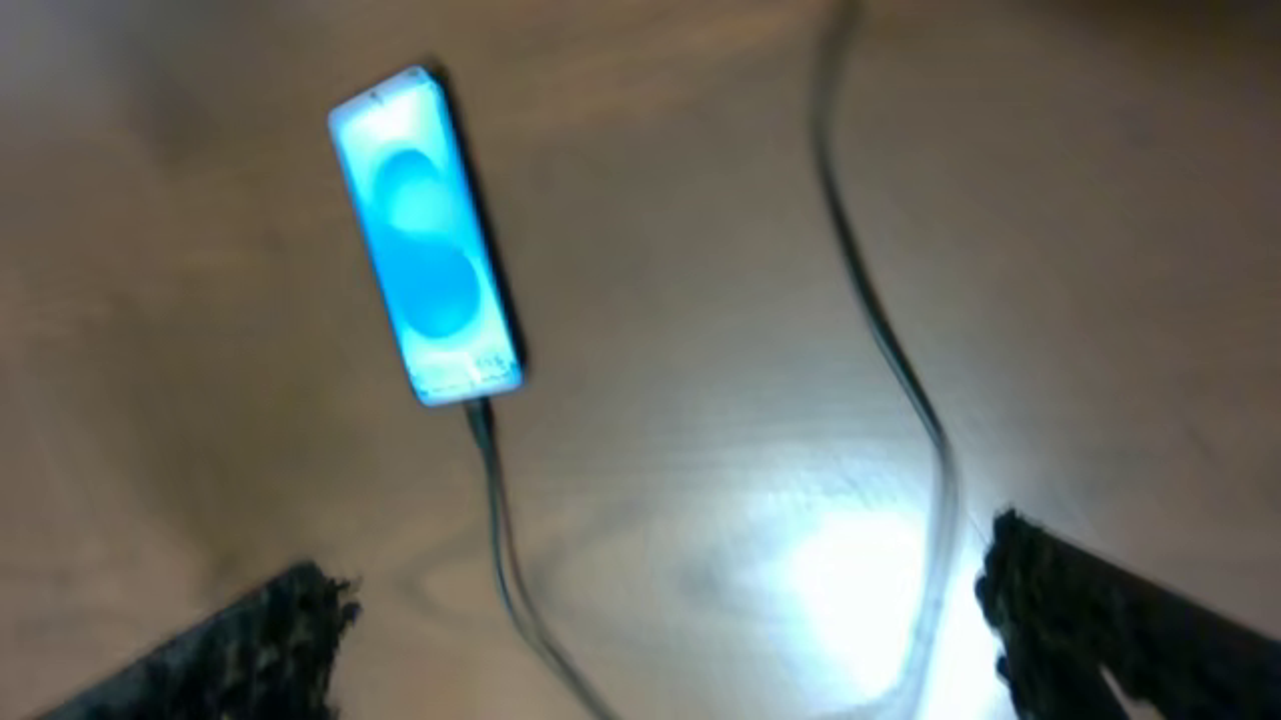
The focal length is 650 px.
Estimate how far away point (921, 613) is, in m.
0.277
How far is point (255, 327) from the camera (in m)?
0.404
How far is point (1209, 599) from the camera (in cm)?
23.5
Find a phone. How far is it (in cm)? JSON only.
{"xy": [393, 131], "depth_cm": 31.9}
